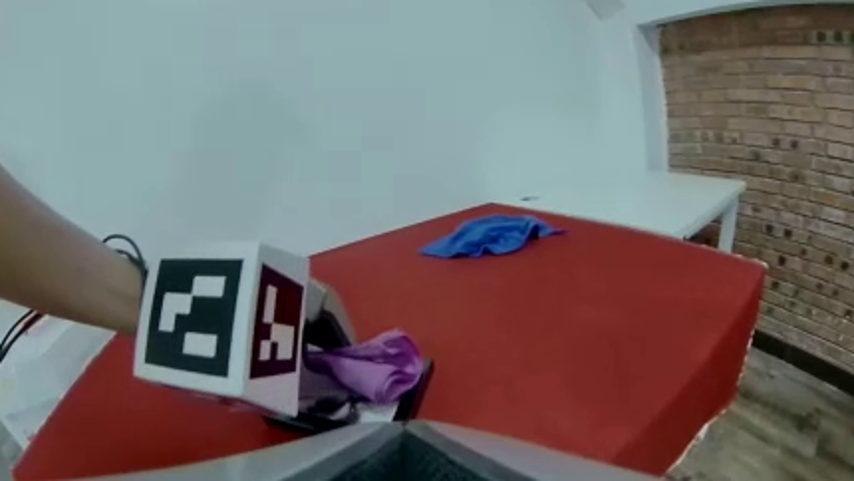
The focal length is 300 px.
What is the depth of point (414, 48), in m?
0.787
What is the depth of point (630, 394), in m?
0.225
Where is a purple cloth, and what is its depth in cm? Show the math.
Location: (382, 368)
Endpoints: (360, 345), (372, 402)
Apparent size = √((372 - 360)² + (402 - 345)²) = 58 px
Actual size ≈ 5.2 cm
Depth = focal length · actual size / apparent size = 300 · 5.2 / 58 = 26.9 cm
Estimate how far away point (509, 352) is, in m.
0.323
